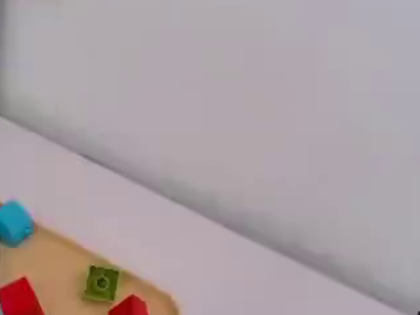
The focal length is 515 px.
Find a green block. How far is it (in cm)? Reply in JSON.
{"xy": [100, 281], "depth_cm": 49.8}
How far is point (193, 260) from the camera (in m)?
0.584
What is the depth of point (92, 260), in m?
0.539
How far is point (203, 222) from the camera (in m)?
0.647
